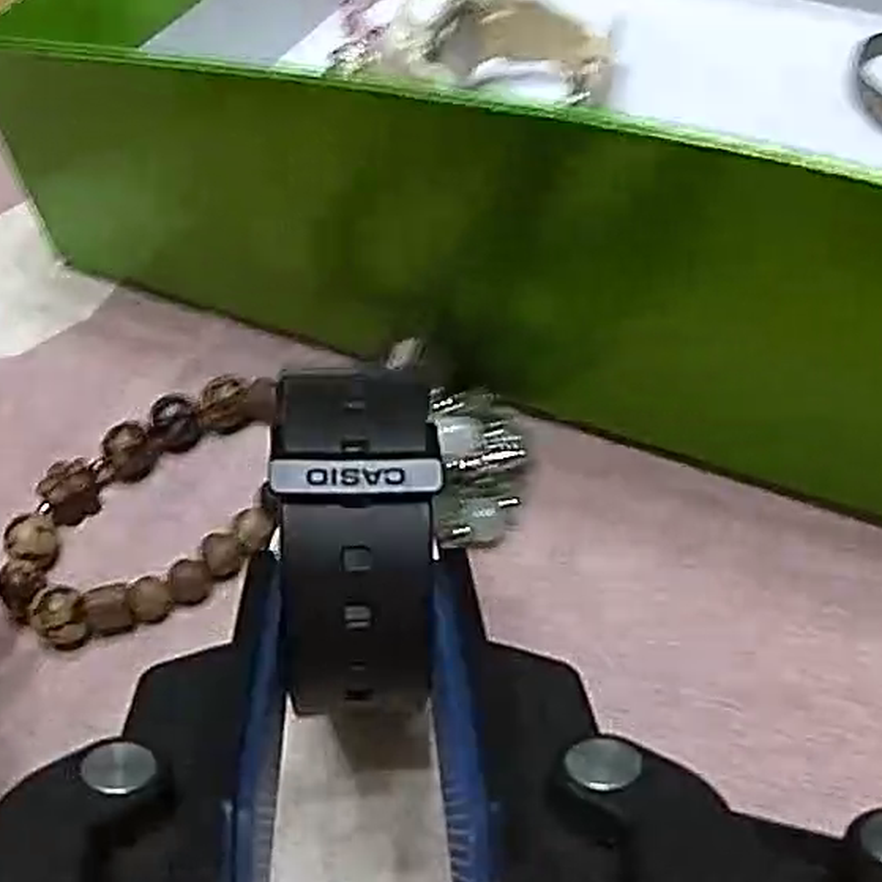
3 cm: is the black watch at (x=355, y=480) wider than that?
No
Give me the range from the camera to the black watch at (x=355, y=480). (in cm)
11 cm
